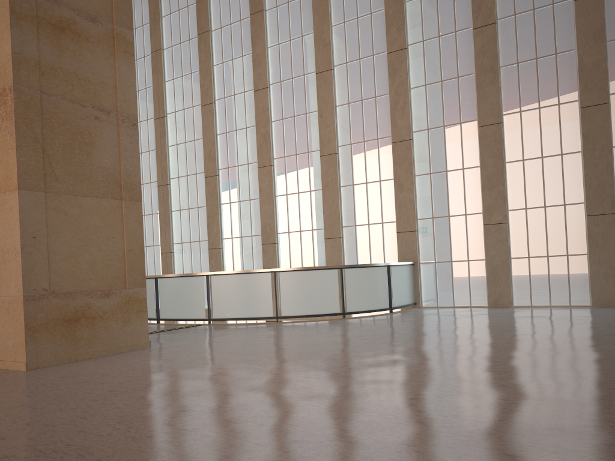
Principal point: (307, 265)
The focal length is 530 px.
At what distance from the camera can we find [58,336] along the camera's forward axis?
427 inches

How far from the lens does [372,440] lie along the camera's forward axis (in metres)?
5.09

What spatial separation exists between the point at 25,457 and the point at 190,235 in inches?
869

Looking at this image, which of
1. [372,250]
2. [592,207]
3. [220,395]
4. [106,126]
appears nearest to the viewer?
[220,395]

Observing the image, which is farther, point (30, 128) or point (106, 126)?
point (106, 126)

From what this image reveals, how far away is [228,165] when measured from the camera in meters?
25.3

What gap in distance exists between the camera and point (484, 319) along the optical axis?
15.2 metres

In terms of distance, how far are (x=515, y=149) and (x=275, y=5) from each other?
497 inches

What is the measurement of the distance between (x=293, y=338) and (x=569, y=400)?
301 inches

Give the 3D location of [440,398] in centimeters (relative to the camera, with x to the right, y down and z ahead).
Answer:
(164, 164, 654)

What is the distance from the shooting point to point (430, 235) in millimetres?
20090

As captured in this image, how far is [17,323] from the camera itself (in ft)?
34.1

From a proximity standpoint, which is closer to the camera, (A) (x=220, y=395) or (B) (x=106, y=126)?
(A) (x=220, y=395)

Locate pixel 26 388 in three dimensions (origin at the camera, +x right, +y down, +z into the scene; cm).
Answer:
(-453, 198, 856)

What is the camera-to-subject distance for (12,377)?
9581mm

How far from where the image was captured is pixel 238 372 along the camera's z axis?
29.4 ft

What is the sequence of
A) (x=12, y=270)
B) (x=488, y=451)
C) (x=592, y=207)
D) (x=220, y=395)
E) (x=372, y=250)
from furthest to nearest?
1. (x=372, y=250)
2. (x=592, y=207)
3. (x=12, y=270)
4. (x=220, y=395)
5. (x=488, y=451)

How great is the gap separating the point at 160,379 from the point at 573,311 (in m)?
12.7

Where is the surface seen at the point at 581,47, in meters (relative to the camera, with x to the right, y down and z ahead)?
(8.83, -7.04, 17.15)

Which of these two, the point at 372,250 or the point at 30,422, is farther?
the point at 372,250

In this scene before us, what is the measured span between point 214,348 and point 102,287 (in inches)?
112

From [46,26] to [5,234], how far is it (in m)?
4.39

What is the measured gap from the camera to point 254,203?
80.4 ft
